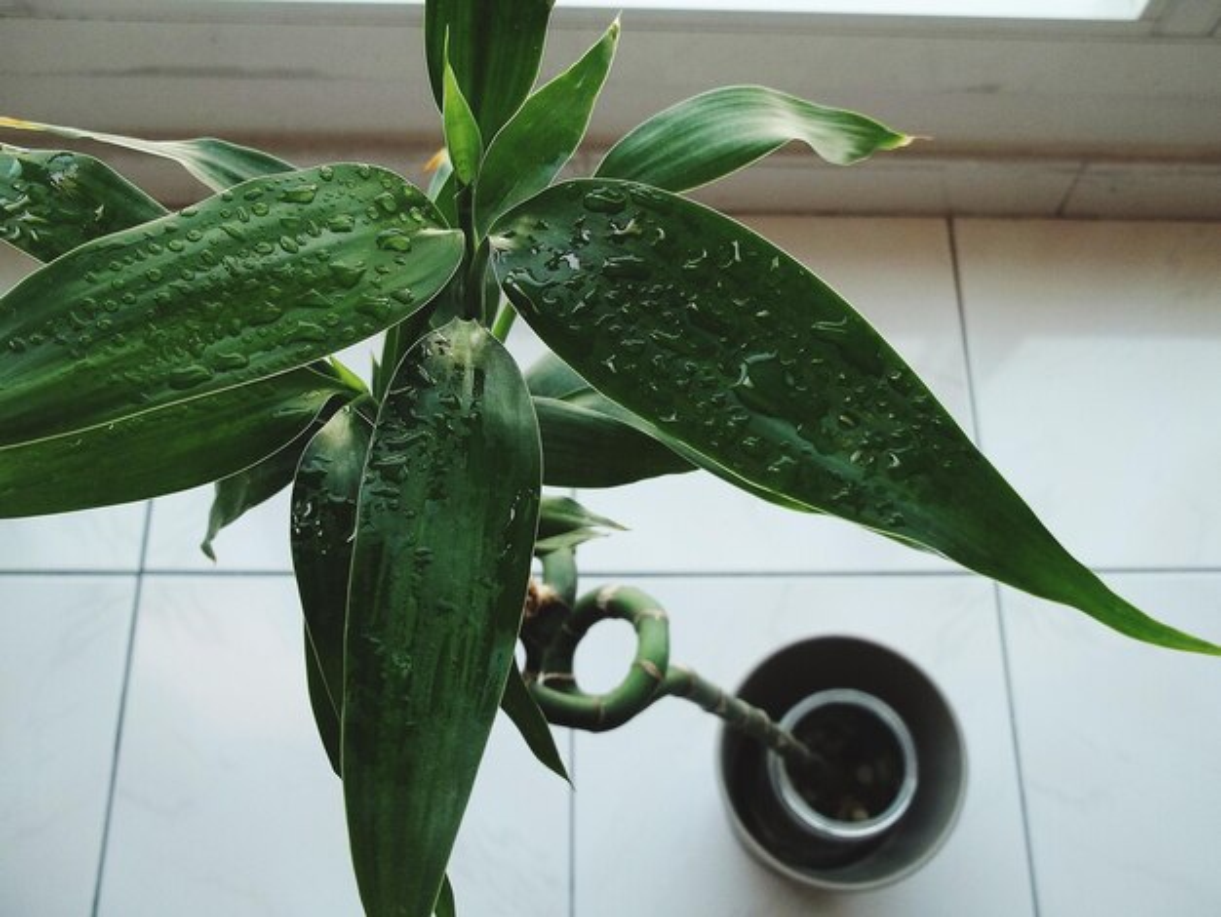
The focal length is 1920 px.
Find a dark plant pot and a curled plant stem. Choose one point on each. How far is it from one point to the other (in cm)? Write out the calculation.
Dark plant pot: at (855, 769), depth ≈ 100.2 cm
Curled plant stem: at (644, 674), depth ≈ 81.5 cm
Offset across the image ≈ 13.4 cm
Depth offset = 100.2 - 81.5 = 18.7 cm
Straight-line distance = √(offset across the image² + depth offset²) = √(13.4² + 18.7²) = 23.0 cm
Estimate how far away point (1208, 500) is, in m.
1.122
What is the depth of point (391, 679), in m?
0.574
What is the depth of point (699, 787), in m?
1.041
